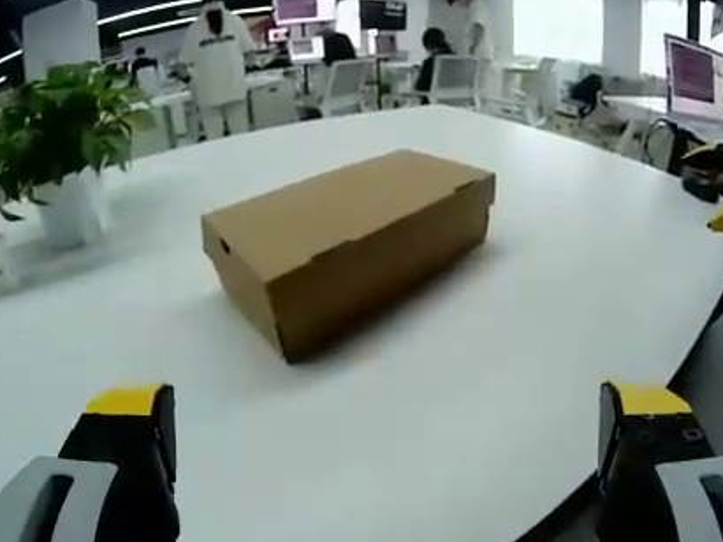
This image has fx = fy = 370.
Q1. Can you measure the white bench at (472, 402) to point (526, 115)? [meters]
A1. 2.379

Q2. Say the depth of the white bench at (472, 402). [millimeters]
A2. 265

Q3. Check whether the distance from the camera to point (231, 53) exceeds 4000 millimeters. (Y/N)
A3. N.

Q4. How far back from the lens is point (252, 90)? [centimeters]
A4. 285.2

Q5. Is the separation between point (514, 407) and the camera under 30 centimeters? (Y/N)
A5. Y.

